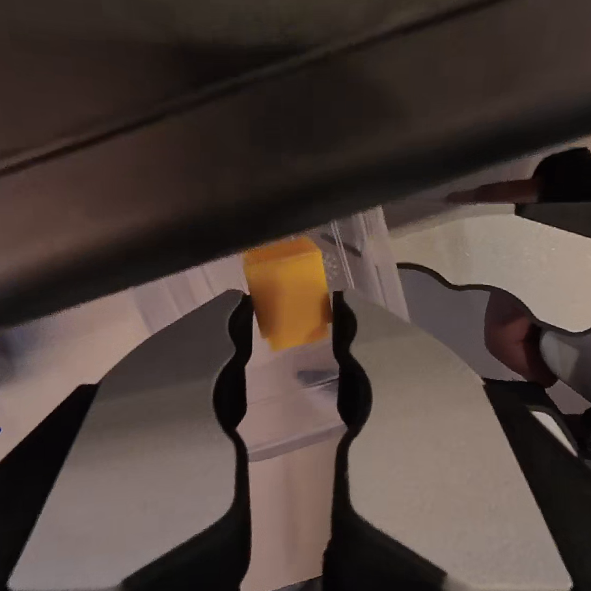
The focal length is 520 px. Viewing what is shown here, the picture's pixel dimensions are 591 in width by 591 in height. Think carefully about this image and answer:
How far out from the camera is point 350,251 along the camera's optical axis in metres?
0.158

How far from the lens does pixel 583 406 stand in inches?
12.73

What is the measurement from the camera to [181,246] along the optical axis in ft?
0.163

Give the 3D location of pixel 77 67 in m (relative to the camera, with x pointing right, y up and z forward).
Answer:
(-0.016, 0.017, 0.042)

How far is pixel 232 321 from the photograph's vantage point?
0.112 metres

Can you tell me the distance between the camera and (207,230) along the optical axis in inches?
1.92

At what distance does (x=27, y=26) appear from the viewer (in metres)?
0.040

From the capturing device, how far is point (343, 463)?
77mm

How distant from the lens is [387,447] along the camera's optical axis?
0.079 metres

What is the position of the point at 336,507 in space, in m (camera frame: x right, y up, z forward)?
(0.006, -0.030, 0.072)

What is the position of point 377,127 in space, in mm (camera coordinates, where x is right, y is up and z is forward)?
(7, 14, 45)

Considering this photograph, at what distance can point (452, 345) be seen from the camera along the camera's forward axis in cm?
29.8
